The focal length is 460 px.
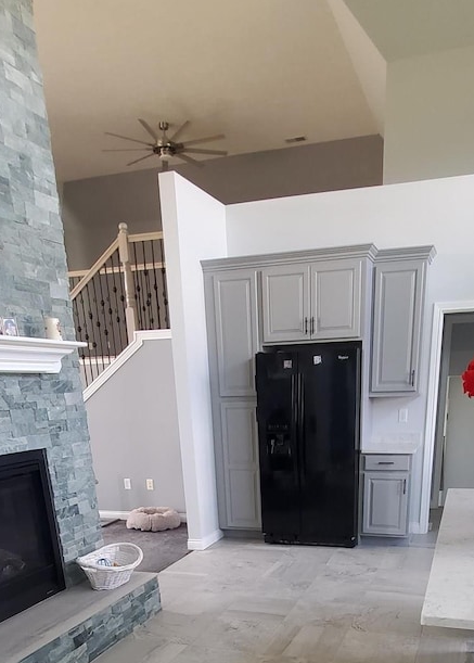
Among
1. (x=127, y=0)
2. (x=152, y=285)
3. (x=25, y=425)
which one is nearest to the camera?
(x=25, y=425)

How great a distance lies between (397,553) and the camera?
11.2 feet

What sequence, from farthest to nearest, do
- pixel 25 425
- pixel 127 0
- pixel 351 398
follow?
pixel 127 0
pixel 351 398
pixel 25 425

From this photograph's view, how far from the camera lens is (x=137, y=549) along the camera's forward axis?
2.73 m

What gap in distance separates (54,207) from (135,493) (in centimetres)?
312

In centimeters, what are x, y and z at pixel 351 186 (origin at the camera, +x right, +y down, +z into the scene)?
(177, -218, 713)

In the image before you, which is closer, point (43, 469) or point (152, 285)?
point (43, 469)

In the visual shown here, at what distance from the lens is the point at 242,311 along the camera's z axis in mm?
3930

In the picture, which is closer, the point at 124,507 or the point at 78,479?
the point at 78,479

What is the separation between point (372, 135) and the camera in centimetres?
691

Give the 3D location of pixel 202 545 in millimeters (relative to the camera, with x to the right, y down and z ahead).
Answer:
(-294, 1831, 3785)

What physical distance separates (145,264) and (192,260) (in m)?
2.32

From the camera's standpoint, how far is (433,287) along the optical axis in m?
3.82

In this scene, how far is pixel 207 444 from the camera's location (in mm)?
3940

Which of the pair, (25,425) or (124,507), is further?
(124,507)

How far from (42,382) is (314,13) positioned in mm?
4096

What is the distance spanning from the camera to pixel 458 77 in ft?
14.6

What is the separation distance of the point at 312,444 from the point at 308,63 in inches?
162

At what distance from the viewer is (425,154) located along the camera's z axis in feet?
15.1

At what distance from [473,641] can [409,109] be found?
450 centimetres

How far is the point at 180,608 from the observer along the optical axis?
2809mm

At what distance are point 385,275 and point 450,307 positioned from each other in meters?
0.63

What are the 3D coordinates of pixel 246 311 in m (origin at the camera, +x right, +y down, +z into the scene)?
(0.09, -0.15, 3.92)
